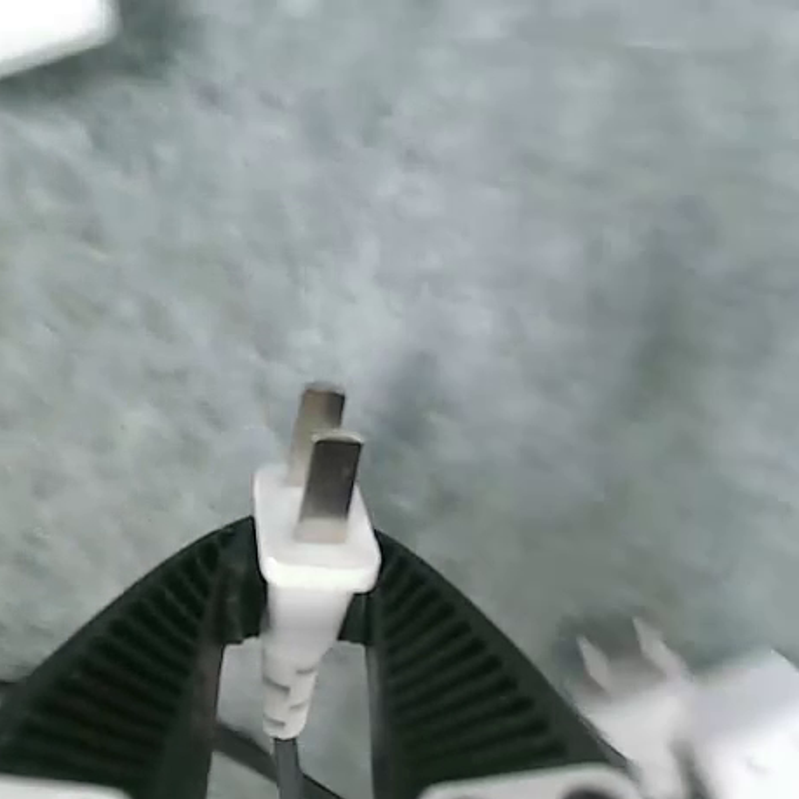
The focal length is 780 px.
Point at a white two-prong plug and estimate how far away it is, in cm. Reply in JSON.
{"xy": [319, 549], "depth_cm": 11.2}
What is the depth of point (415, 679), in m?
0.094
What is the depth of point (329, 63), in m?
0.126
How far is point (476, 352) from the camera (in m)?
0.146
